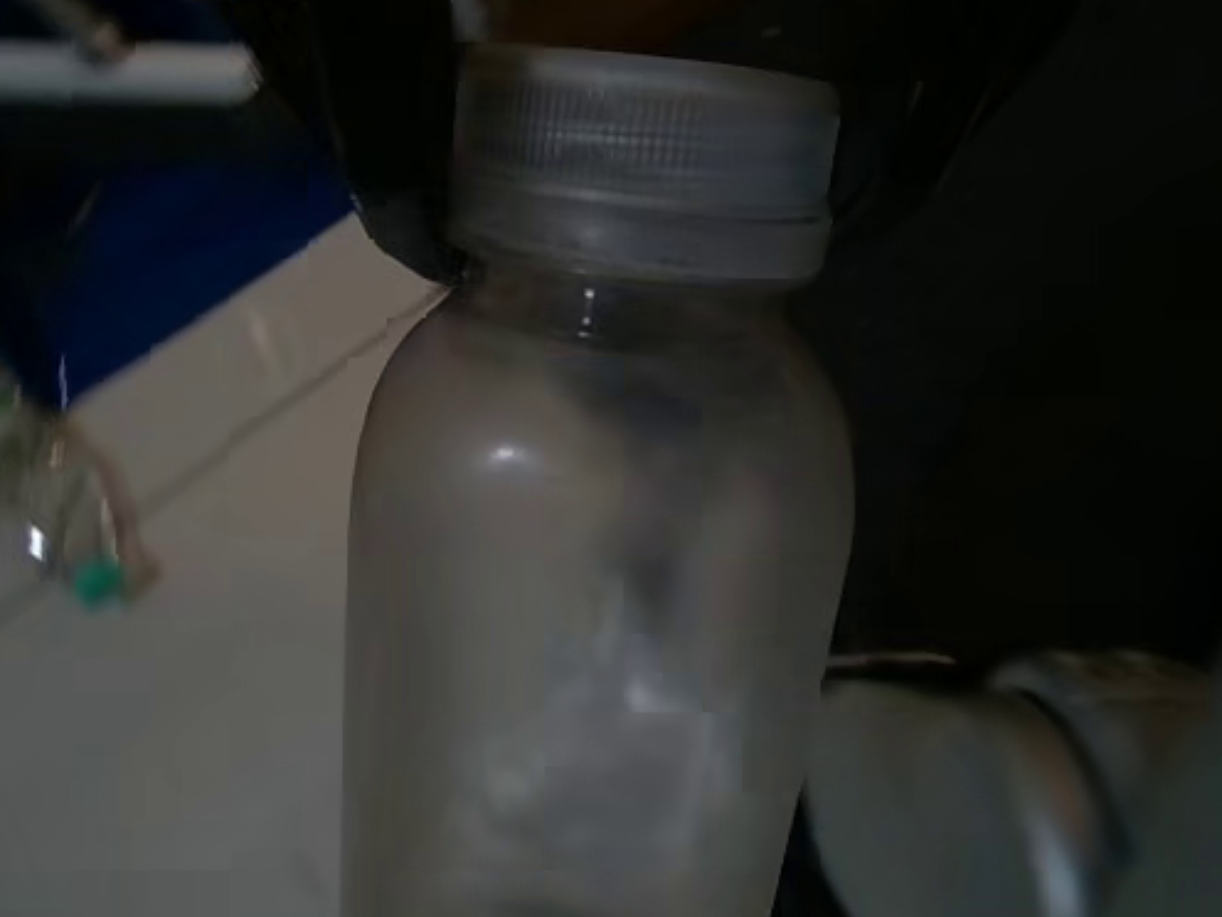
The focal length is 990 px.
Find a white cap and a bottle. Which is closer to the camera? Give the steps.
White cap: pixel (629, 166), depth ≈ 7.9 cm
Bottle: pixel (20, 474), depth ≈ 55.7 cm
Compare the depths: 7.9 < 55.7
Answer: white cap
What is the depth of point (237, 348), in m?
0.615
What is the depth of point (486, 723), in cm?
10.7
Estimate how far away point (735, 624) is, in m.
0.103
